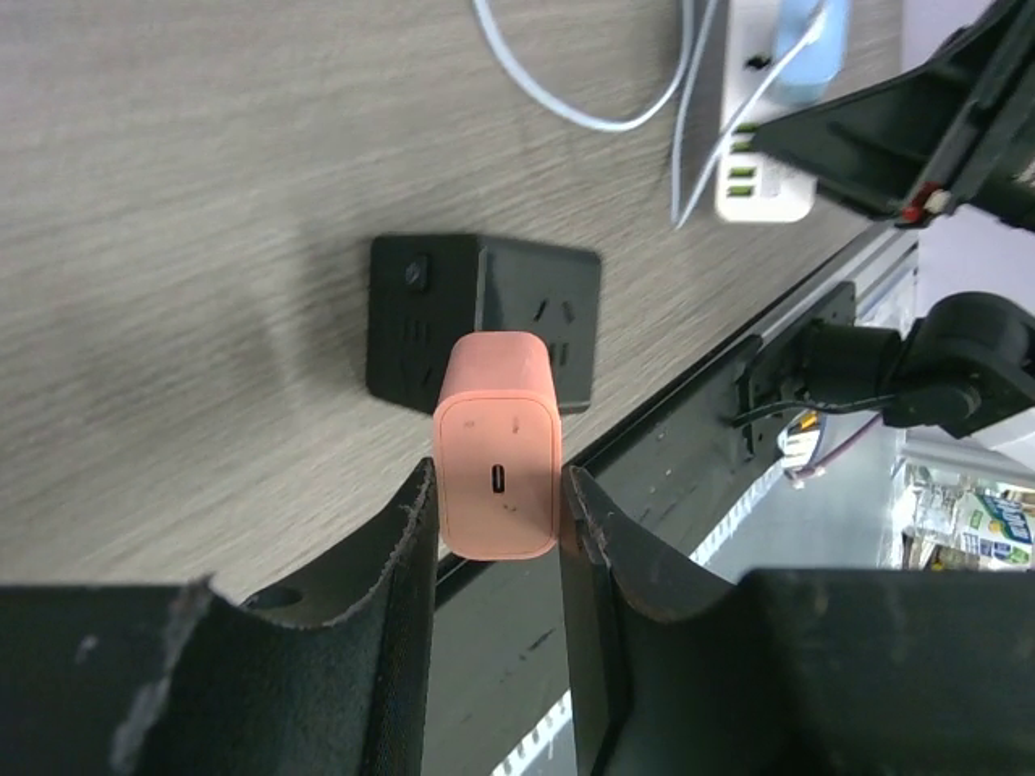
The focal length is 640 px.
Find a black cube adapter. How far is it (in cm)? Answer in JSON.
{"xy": [440, 286], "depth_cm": 19.9}
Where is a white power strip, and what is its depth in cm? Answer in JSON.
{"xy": [760, 189], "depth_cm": 33.2}
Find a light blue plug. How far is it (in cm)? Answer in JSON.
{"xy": [806, 76], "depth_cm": 29.1}
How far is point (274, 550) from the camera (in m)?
0.217
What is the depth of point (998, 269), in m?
0.655
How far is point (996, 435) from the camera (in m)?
0.403
